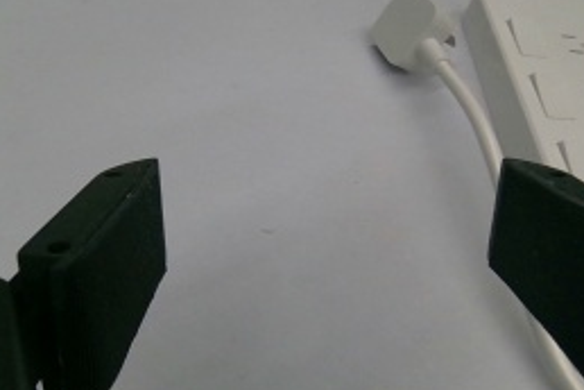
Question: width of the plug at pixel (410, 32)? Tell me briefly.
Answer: Around 0.035 m, I'd say.

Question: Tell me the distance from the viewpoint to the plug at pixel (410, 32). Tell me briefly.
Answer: Looks like 0.251 m.

